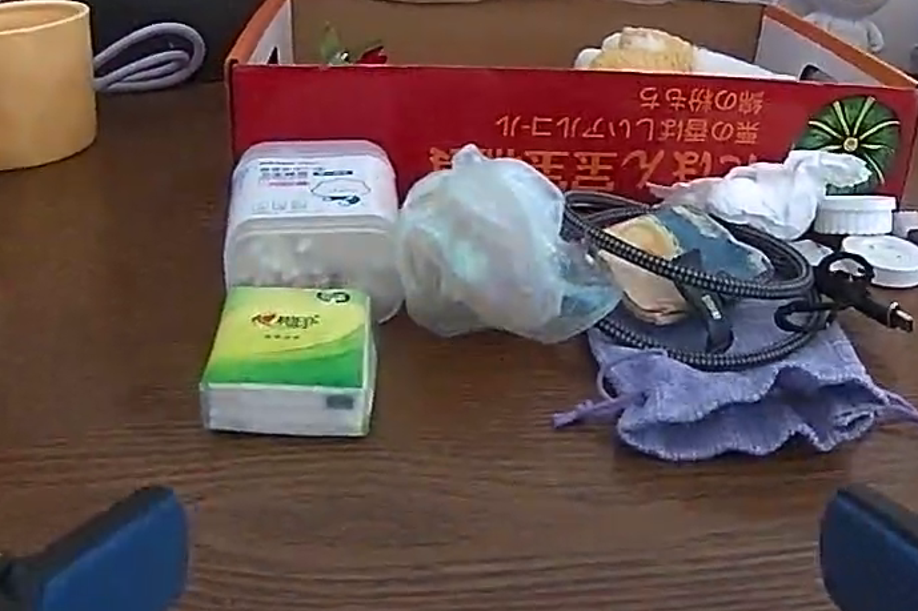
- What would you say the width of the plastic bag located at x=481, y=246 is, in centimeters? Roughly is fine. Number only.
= 6
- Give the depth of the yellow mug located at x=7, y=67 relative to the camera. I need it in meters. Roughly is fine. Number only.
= 0.46
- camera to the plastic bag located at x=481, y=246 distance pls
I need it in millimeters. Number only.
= 318
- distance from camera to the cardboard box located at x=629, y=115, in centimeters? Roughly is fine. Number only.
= 44
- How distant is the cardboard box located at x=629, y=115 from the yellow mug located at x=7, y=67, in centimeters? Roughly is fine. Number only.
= 32
